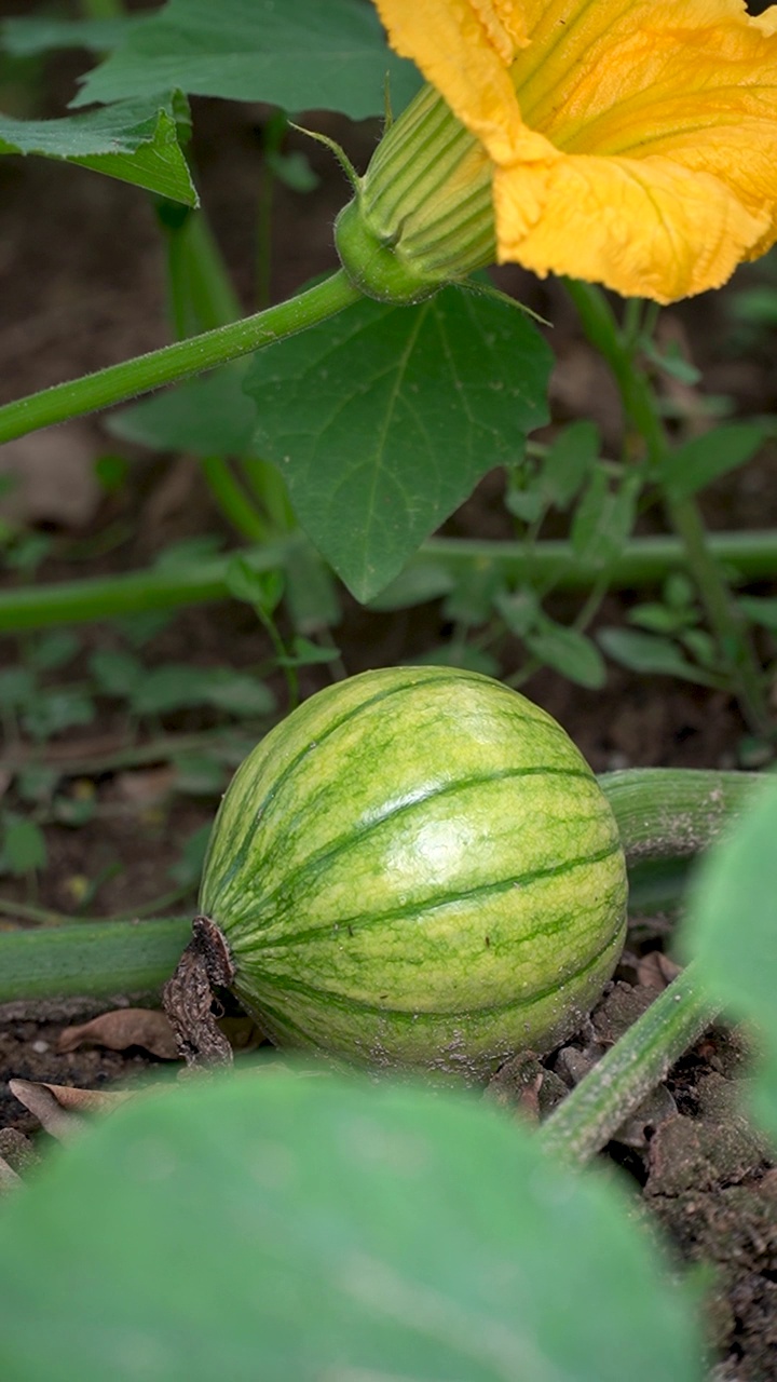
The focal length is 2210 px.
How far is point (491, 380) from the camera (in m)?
0.73
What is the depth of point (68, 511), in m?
1.06
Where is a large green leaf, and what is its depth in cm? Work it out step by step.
Position in the image: (397, 420)
Endpoints: (295, 509), (519, 312)
Span in the image = sqrt((519 - 295)**2 + (509 - 312)**2) = 298 px
Physical span ~ 9.8 cm
Depth = focal length * physical span / span in the image = 2210 * 9.8 / 298 = 72.7 cm
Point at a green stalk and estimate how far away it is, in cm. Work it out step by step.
Position in the image: (678, 507)
Endpoints: (586, 284), (768, 731)
Span in the image = sqrt((768 - 586)**2 + (731 - 284)**2) = 483 px
Physical span ~ 18.8 cm
Depth = focal length * physical span / span in the image = 2210 * 18.8 / 483 = 86.0 cm
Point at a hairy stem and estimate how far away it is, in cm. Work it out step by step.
Position in the image: (629, 1071)
Endpoints: (556, 1154), (703, 986)
Span in the image = sqrt((703 - 556)**2 + (1154 - 986)**2) = 223 px
Physical span ~ 5.5 cm
Depth = focal length * physical span / span in the image = 2210 * 5.5 / 223 = 54.5 cm
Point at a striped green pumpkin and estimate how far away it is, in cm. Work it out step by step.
Position in the image: (417, 875)
Endpoints: (217, 817), (619, 933)
Span in the image = sqrt((619 - 217)**2 + (933 - 817)**2) = 418 px
Physical span ~ 11.5 cm
Depth = focal length * physical span / span in the image = 2210 * 11.5 / 418 = 60.8 cm
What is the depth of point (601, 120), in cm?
61.9
